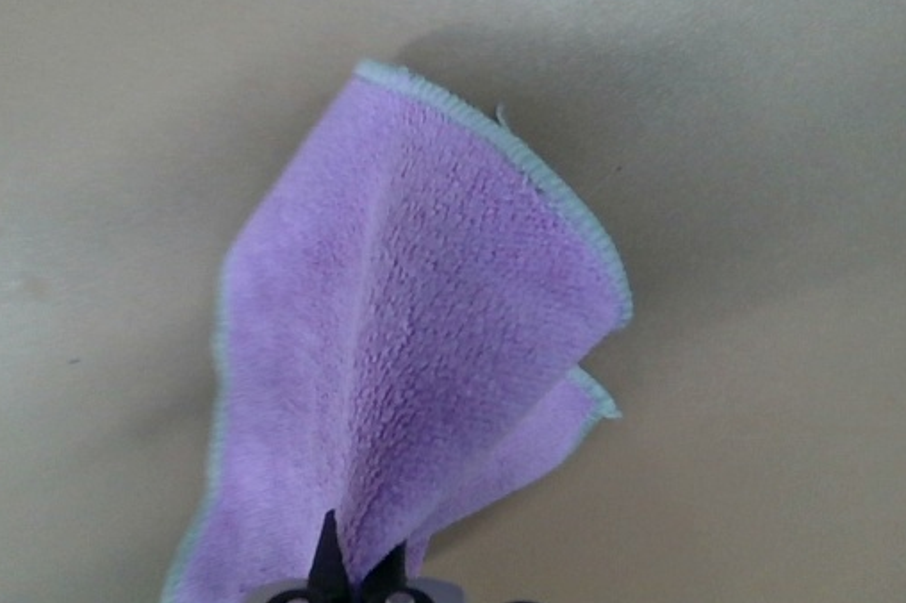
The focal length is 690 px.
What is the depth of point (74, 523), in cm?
27.6
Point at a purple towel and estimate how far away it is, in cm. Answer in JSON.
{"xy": [421, 286], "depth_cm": 15.5}
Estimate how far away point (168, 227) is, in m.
0.230
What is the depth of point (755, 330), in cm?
21.9
